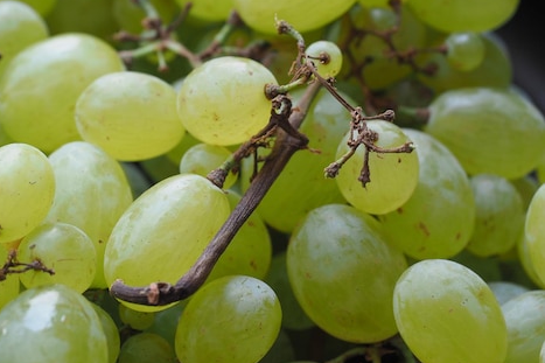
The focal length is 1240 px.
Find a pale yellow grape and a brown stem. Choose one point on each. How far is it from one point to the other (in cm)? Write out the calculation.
Pale yellow grape: at (165, 232), depth: about 17.2 cm
Brown stem: at (231, 223), depth: about 17.6 cm
Gap in the image plane: about 1.0 cm
Depth gap = 17.6 - 17.2 = 0.4 cm
Distance = sqrt(gap in the image plane^2 + depth gap^2) = sqrt(1.0^2 + 0.4^2) = 1.1 cm
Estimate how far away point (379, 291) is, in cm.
18.6
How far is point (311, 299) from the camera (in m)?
0.189
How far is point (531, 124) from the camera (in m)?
0.220
